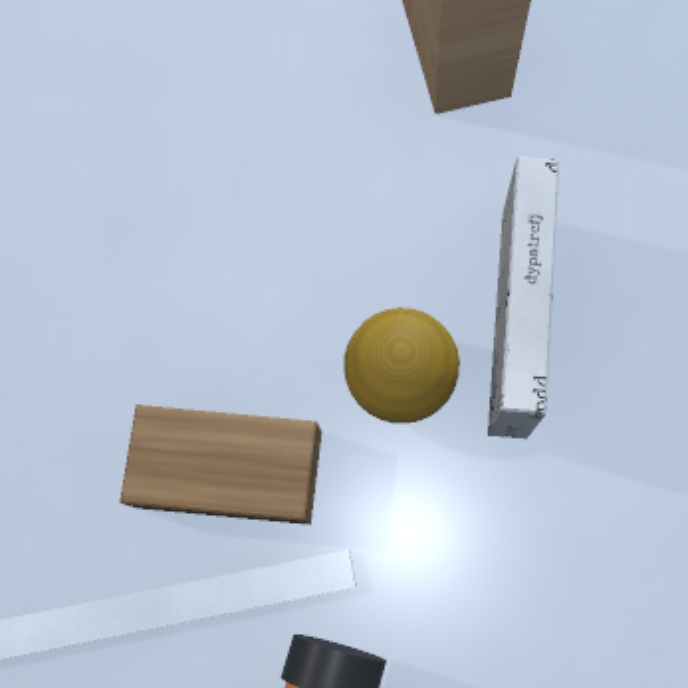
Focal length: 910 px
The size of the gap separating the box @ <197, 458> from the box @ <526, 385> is 6.0 cm.
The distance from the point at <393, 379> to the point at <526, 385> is 4.3 cm.
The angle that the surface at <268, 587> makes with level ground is 0°.
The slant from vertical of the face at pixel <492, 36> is 0°.
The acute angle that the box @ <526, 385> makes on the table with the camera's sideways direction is 84°.
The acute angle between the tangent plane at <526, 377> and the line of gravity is 90°.
